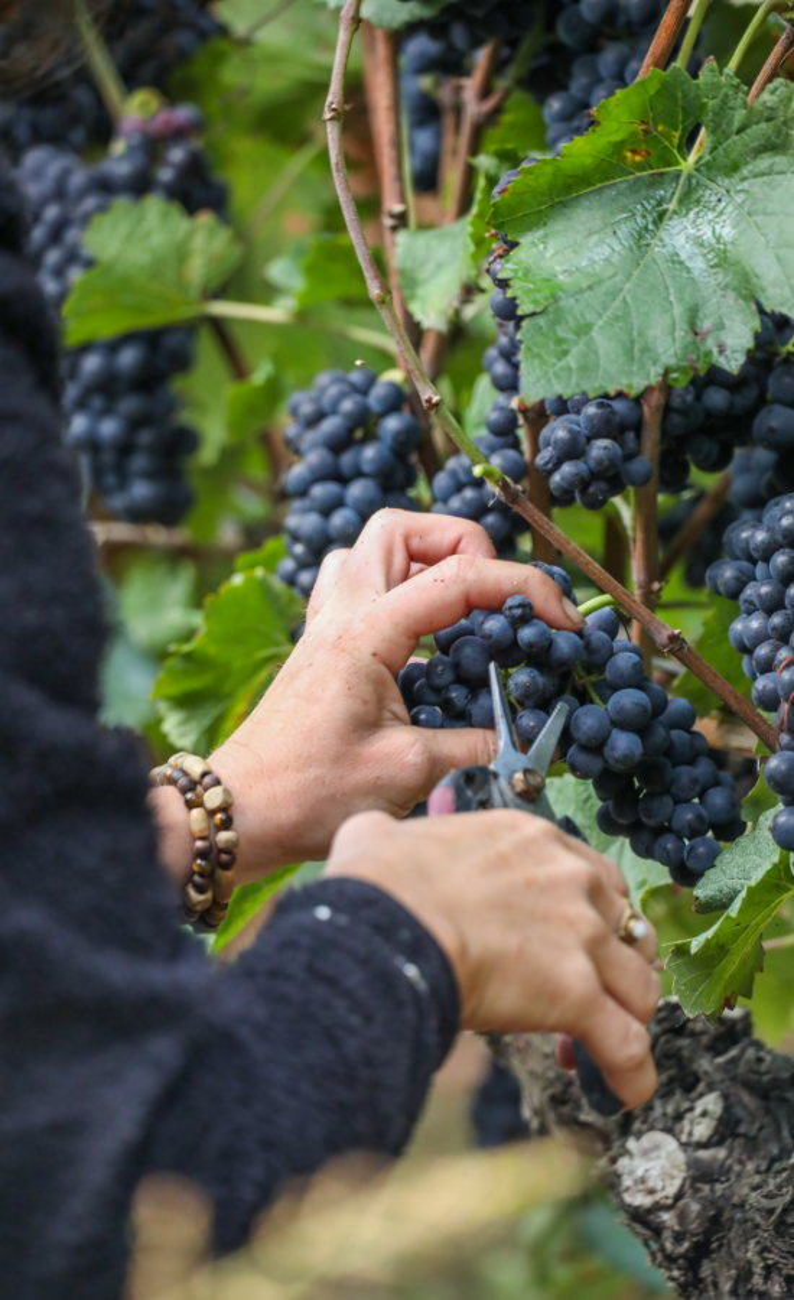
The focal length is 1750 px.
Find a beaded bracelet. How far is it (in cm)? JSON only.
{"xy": [205, 838], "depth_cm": 65.3}
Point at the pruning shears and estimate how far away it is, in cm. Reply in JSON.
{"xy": [523, 798], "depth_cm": 58.6}
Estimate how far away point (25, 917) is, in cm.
49.4
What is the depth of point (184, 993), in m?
0.51
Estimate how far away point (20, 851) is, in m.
0.50
